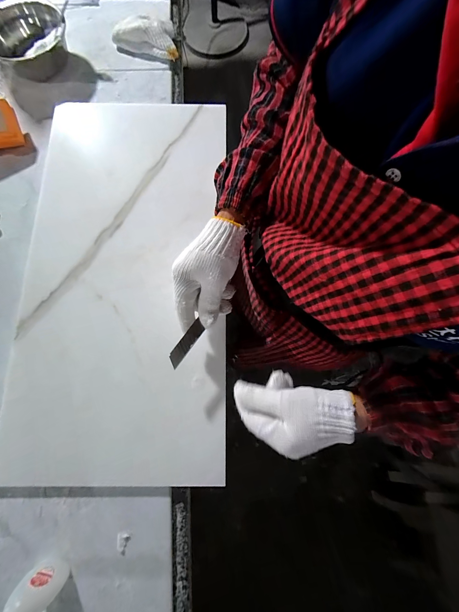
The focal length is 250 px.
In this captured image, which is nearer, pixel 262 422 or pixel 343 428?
pixel 343 428

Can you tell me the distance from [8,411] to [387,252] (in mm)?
471

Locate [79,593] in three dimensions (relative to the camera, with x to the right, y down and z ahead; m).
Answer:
(-0.180, 0.346, 0.297)

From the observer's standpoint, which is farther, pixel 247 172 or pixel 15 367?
pixel 15 367

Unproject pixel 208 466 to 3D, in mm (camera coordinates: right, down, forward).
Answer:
(-27, 206, 320)

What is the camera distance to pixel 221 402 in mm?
339

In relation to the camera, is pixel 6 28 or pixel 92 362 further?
pixel 6 28

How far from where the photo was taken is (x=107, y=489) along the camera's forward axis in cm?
31.9

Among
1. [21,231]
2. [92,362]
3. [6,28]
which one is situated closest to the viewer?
[92,362]

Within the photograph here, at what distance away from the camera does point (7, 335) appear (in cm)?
35.2

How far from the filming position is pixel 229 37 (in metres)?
1.514

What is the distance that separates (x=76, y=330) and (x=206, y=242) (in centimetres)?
23.0

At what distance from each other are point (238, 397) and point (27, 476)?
0.284 m

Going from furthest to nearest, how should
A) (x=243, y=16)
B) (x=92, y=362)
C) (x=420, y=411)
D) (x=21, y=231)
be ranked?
(x=243, y=16) > (x=21, y=231) > (x=92, y=362) > (x=420, y=411)

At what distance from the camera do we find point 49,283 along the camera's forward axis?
369 millimetres

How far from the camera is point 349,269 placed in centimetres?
18.4

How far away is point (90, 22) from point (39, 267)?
1.742 ft

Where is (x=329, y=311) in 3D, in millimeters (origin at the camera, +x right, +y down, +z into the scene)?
(86, 5, 218)

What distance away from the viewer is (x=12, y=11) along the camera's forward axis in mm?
443

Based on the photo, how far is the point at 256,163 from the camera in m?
0.289

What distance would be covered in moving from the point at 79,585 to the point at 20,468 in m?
0.157

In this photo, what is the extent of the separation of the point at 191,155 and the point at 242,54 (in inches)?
68.17

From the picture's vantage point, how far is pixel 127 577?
30.2cm
